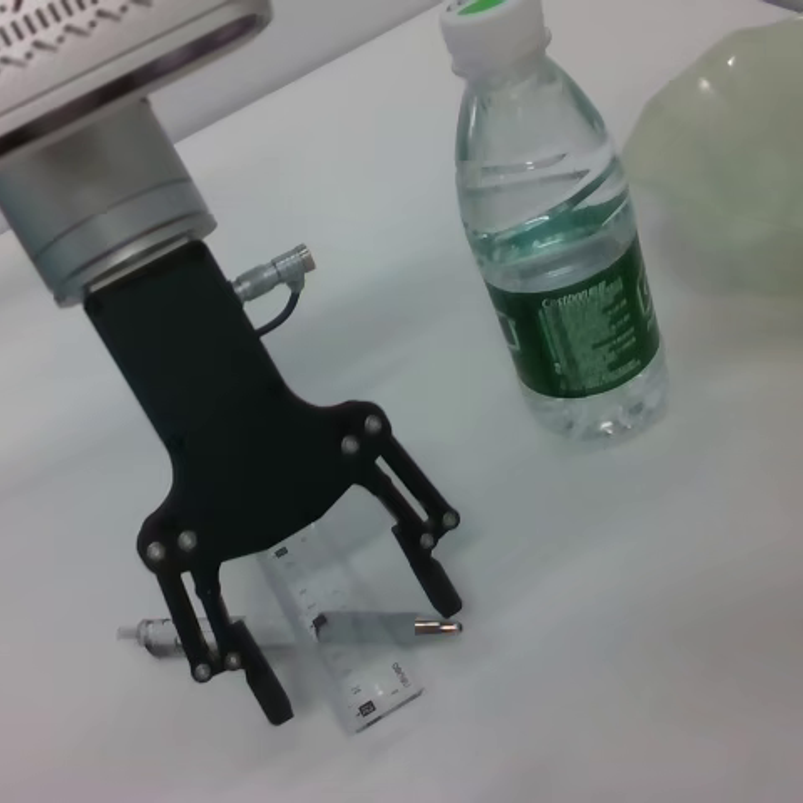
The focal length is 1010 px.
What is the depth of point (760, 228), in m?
0.393
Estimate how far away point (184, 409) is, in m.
0.309
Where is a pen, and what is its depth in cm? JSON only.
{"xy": [400, 629], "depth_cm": 37.3}
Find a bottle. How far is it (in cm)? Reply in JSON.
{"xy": [562, 285], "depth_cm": 36.1}
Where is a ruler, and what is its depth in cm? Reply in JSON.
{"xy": [350, 644], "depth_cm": 38.1}
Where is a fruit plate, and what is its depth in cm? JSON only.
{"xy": [777, 151], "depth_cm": 49.9}
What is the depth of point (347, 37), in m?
0.830
